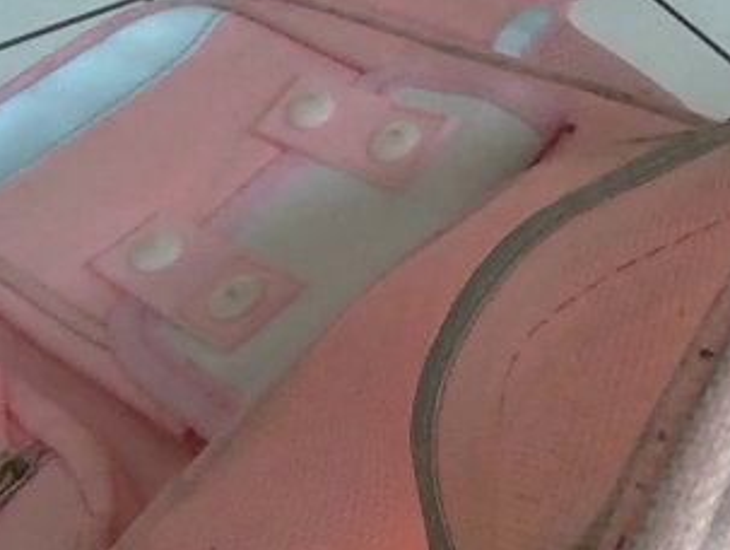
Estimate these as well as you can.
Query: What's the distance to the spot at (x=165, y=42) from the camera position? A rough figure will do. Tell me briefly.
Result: Roughly 33 centimeters from the viewpoint.
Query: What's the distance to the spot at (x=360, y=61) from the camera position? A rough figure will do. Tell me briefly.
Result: Roughly 31 centimeters from the viewpoint.
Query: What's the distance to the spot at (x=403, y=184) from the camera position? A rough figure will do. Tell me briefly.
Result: Roughly 27 centimeters from the viewpoint.
